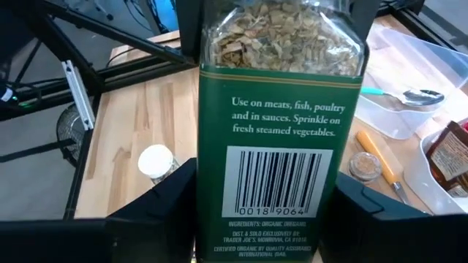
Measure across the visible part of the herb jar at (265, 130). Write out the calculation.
Actual span: about 4.0 cm
Opposite edges: (199, 129), (348, 132)
Span in the image = sqrt((348 - 199)^2 + (132 - 129)^2) = 149 px
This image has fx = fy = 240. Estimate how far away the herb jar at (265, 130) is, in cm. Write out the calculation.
Depth = focal length * actual span / span in the image = 240 * 4.0 / 149 = 6.4 cm
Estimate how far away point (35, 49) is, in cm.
260.3
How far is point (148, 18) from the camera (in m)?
1.50
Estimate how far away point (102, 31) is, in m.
0.47
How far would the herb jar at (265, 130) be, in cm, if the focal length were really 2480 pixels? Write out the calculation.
Depth = focal length * actual span / span in the image = 2480 * 4.0 / 149 = 66.6 cm
